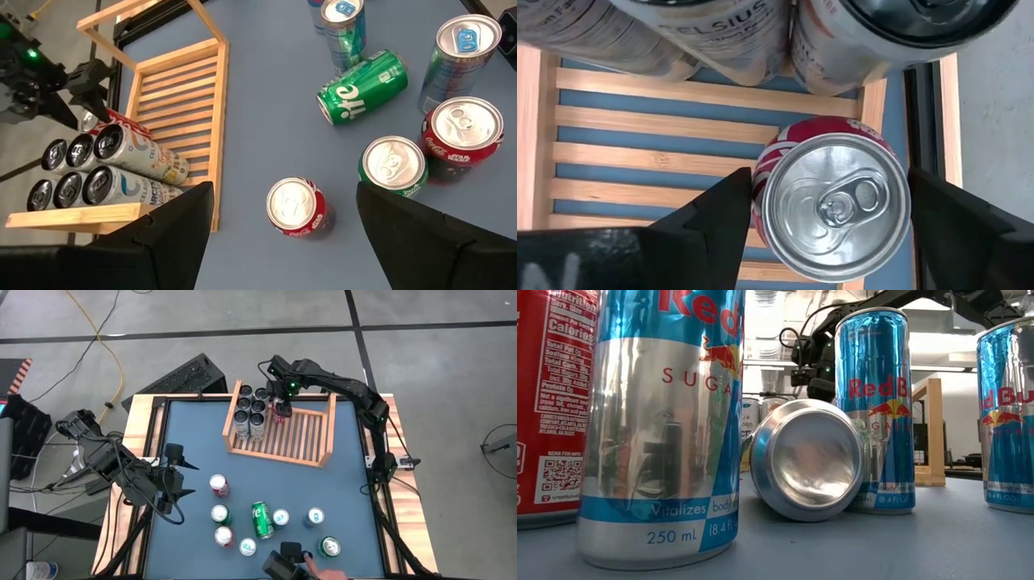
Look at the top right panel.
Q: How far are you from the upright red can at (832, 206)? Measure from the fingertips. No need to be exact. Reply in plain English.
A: The gap between the jaw tips and the upright red can at (832, 206) is about 14 mm.
